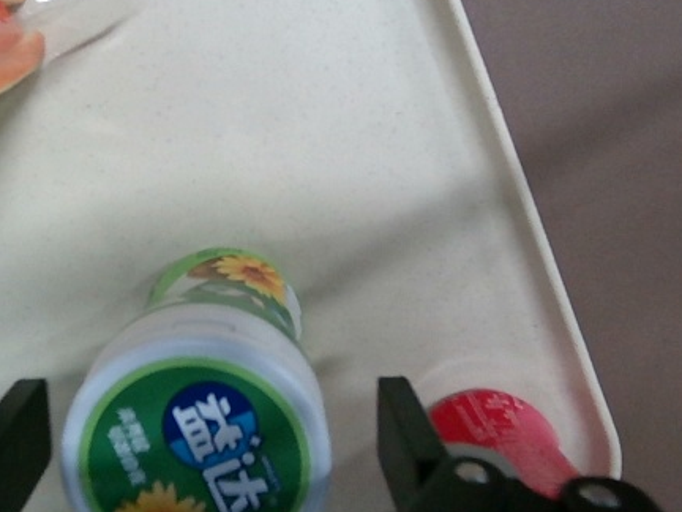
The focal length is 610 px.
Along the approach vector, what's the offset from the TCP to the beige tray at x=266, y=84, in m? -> Around 0.050m
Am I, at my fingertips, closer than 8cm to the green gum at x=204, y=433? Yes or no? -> Yes
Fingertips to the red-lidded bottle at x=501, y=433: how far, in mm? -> Around 92mm
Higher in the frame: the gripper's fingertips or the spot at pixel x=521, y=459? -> The gripper's fingertips
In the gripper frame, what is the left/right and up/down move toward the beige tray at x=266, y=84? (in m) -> Right 0.013m; up 0.078m
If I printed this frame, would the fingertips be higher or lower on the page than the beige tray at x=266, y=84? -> Lower
